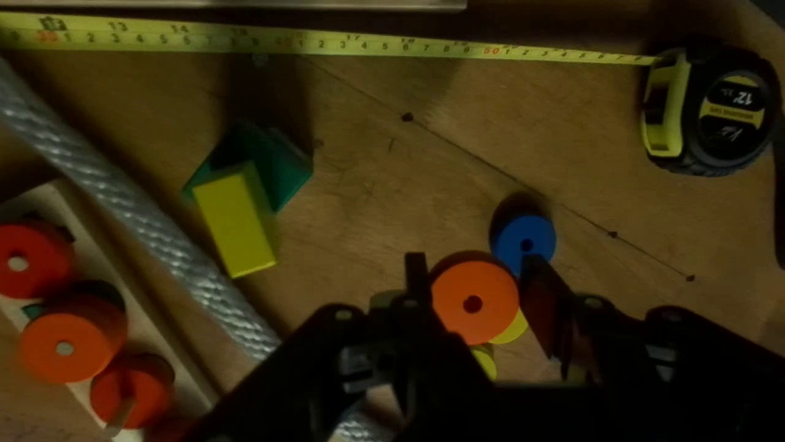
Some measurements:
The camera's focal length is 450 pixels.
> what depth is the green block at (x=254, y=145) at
17.9 cm.
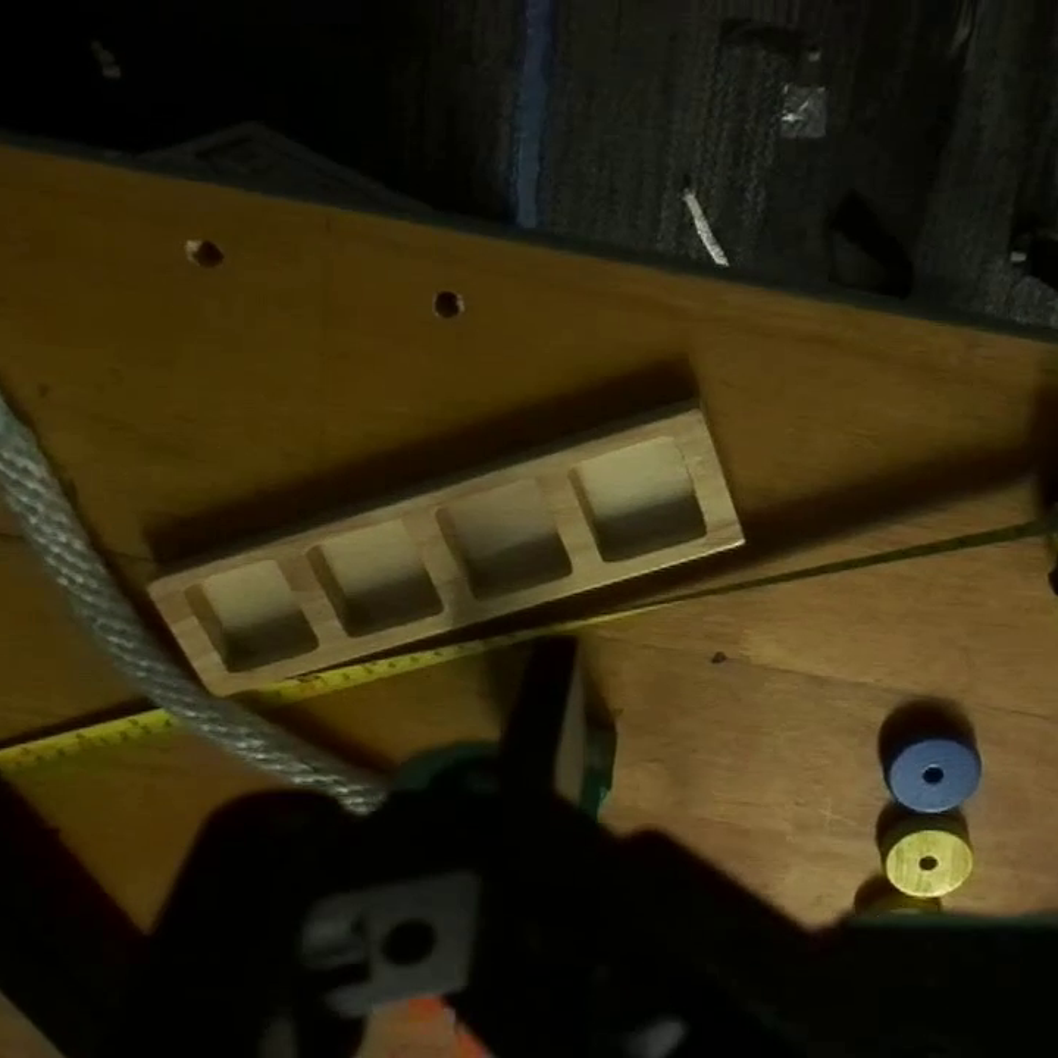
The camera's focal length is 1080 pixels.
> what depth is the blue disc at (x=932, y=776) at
42.5 cm.
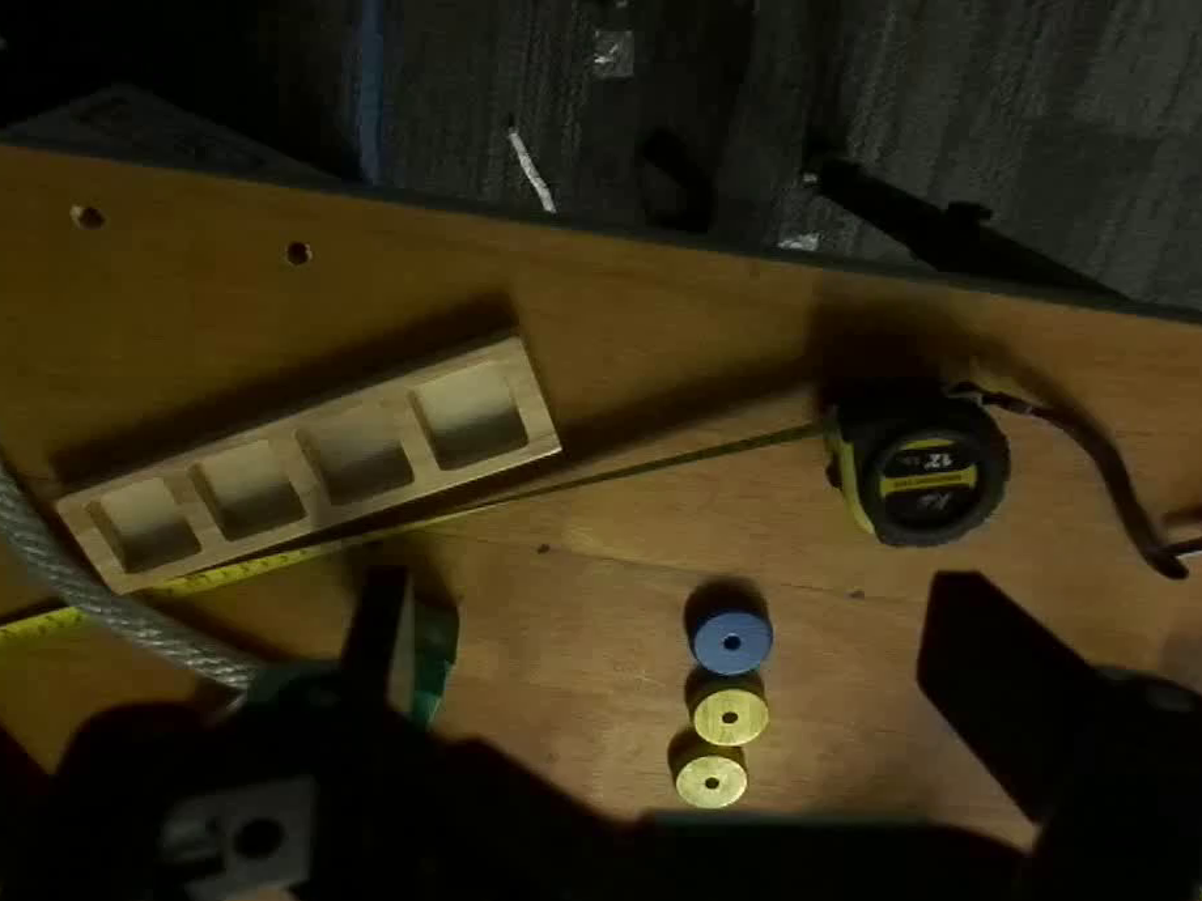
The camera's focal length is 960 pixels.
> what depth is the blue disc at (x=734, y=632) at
43.1 cm.
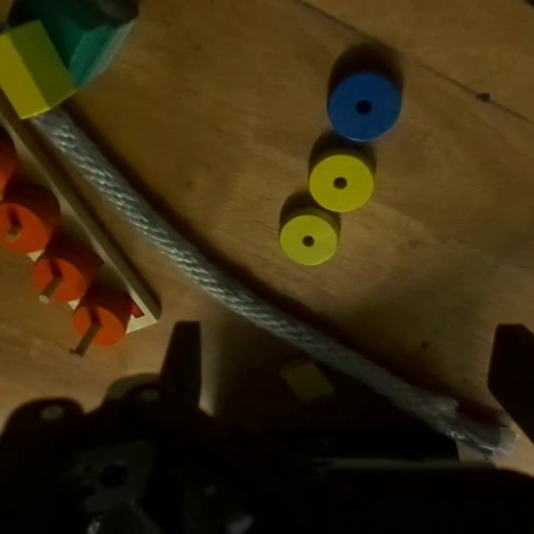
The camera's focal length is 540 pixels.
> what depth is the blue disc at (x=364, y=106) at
28.0 cm.
